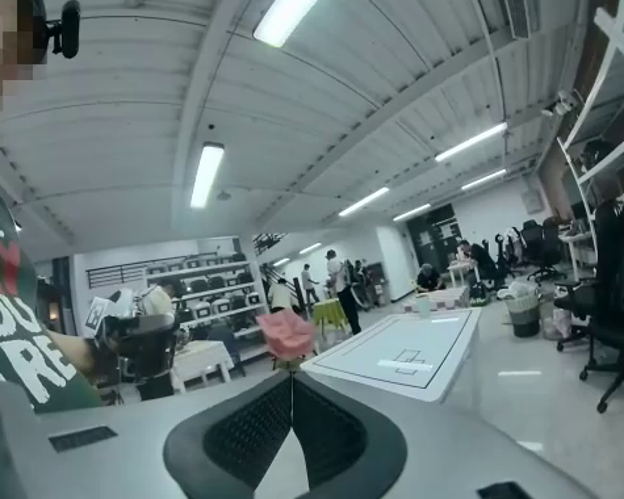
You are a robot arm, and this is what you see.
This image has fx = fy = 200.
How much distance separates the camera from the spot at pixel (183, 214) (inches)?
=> Around 124.9 inches
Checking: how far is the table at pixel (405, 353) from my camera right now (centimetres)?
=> Around 67.4 centimetres
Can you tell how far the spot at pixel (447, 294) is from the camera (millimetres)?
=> Around 1970 millimetres
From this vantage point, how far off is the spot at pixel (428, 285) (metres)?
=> Around 3.972 metres
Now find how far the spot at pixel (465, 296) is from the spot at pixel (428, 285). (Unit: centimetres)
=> Around 226.4 centimetres
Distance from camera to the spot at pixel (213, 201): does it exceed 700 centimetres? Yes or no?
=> No
